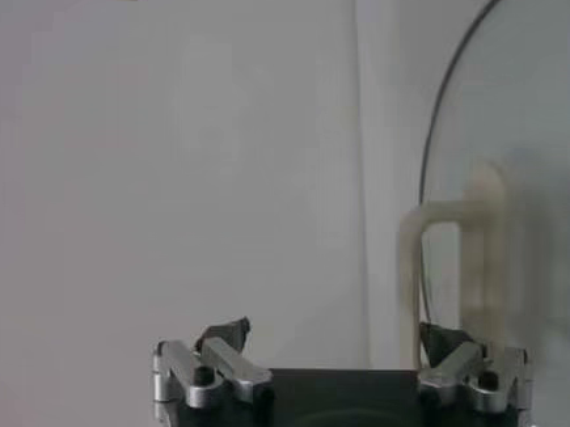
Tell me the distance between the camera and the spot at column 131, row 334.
22.0 inches
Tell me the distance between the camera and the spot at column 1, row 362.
21.8 inches
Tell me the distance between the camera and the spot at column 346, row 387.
6.0 inches
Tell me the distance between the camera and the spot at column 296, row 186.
21.1 inches
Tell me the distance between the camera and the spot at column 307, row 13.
19.7 inches
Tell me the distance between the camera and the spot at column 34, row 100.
19.7 inches
